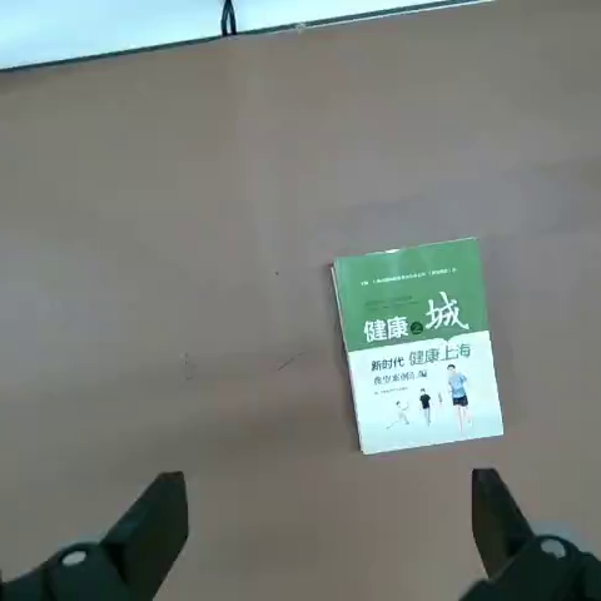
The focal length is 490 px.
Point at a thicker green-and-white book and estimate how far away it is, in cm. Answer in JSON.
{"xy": [418, 344], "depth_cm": 58.5}
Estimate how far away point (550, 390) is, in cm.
63.1
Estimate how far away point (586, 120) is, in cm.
62.5
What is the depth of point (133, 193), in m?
0.61
